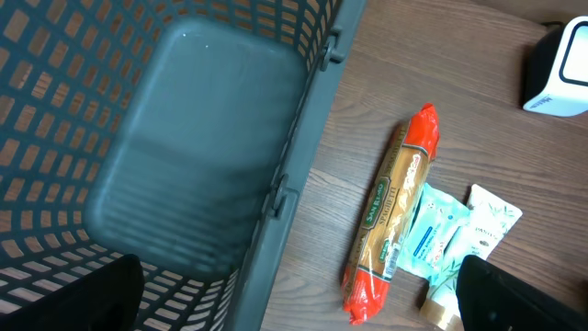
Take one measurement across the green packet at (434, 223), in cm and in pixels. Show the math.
Real size ≈ 12.5 cm
Endpoints: (411, 272), (449, 195)
Size in pixels = √((449 − 411)² + (272 − 195)²) = 86 px
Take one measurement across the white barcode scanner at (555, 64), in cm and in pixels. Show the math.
Real size ≈ 13.1 cm
Endpoints: (555, 29), (555, 115)
Size in pixels = 115 − 29 = 86 px
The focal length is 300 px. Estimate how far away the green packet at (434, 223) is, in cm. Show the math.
Depth = focal length × real size ÷ size in pixels = 300 × 12.5 ÷ 86 = 43.6 cm
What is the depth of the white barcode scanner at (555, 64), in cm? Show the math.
Depth = focal length × real size ÷ size in pixels = 300 × 13.1 ÷ 86 = 45.7 cm
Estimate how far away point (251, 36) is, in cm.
45.8
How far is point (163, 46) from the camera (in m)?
0.45
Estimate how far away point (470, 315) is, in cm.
8.6
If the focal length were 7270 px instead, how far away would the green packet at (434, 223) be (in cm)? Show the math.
Depth = focal length × real size ÷ size in pixels = 7270 × 12.5 ÷ 86 = 1056.7 cm
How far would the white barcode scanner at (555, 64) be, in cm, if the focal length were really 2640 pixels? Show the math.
Depth = focal length × real size ÷ size in pixels = 2640 × 13.1 ÷ 86 = 402.1 cm
